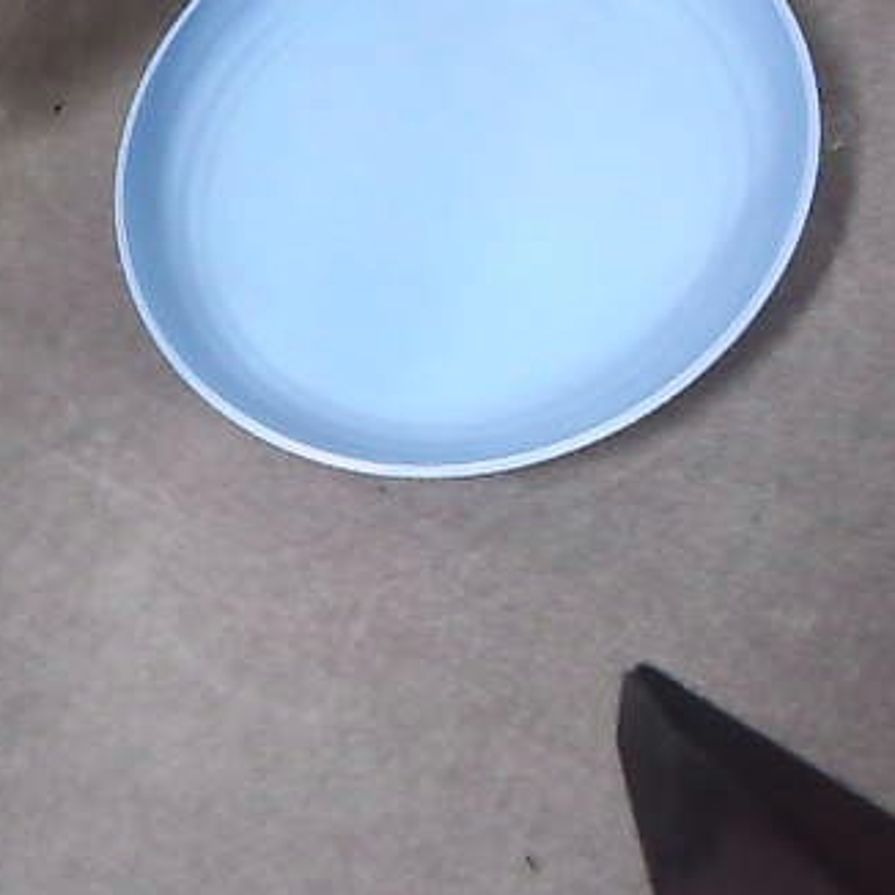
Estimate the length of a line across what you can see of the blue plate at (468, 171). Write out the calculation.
Real size ≈ 19.4 cm
Edges: (119, 167), (814, 167)
Size in pixels = 814 - 119 = 695 px
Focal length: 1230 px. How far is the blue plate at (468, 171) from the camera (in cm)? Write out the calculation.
Depth = focal length · real size / size in pixels = 1230 · 19.4 / 695 = 34.3 cm
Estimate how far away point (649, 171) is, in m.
0.356
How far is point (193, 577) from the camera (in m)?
0.358
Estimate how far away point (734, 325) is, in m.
0.315
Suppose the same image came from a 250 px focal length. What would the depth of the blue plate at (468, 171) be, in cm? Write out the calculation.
Depth = focal length · real size / size in pixels = 250 · 19.4 / 695 = 7.0 cm
